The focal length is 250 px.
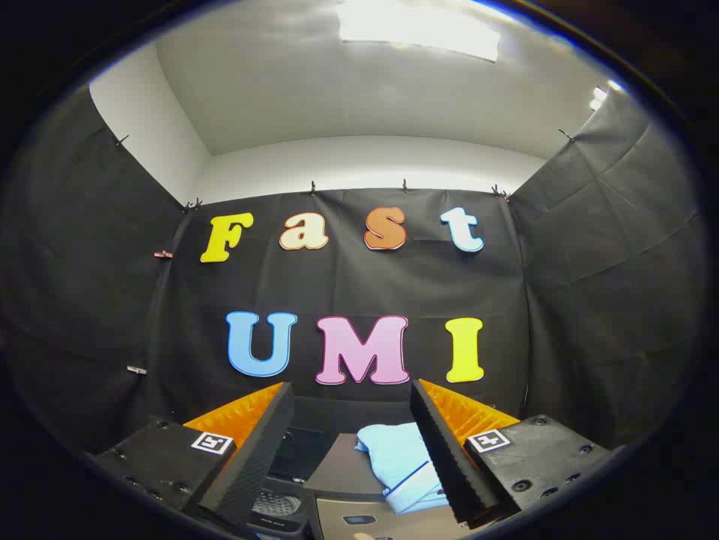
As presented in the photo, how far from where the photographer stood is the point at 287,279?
3.346ft

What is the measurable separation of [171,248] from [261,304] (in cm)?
74.6

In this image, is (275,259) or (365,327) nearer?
(365,327)

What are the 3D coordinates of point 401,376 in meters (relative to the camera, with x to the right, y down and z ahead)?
(0.157, 0.447, 0.812)

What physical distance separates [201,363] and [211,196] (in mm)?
1908

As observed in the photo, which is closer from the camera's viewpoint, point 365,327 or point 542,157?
point 365,327

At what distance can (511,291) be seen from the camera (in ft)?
3.17

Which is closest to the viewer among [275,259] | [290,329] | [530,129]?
[290,329]

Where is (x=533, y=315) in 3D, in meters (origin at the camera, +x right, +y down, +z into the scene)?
(0.781, 0.221, 0.879)

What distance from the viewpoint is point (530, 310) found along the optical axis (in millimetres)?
903

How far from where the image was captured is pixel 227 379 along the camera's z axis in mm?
795

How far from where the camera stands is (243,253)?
1093 mm

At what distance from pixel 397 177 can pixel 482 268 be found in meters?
1.39

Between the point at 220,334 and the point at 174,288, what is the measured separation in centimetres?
42.4

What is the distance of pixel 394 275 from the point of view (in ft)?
3.36

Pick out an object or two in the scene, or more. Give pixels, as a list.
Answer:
- bright light panel (419, 26)
- washing machine (348, 479)

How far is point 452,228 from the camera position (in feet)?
3.74

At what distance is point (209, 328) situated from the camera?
2.959ft
